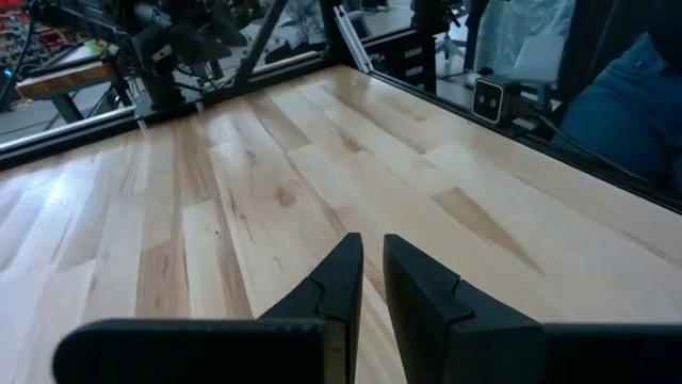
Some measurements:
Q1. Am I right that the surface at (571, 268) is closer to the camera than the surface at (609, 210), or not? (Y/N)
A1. Y

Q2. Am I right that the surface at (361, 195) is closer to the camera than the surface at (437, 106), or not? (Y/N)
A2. Y

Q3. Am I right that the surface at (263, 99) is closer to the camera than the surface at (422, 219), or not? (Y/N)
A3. N

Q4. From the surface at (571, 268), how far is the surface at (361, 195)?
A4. The surface at (571, 268) and the surface at (361, 195) sit about 19.4 cm from each other.

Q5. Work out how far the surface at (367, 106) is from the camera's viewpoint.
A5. Seen from the camera, the surface at (367, 106) lies at a depth of 55.9 cm.

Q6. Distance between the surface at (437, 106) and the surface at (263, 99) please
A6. The surface at (437, 106) and the surface at (263, 99) sit about 34.0 cm from each other.

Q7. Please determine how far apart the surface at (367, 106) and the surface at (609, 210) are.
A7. From the surface at (367, 106) to the surface at (609, 210) it is 36.4 cm.

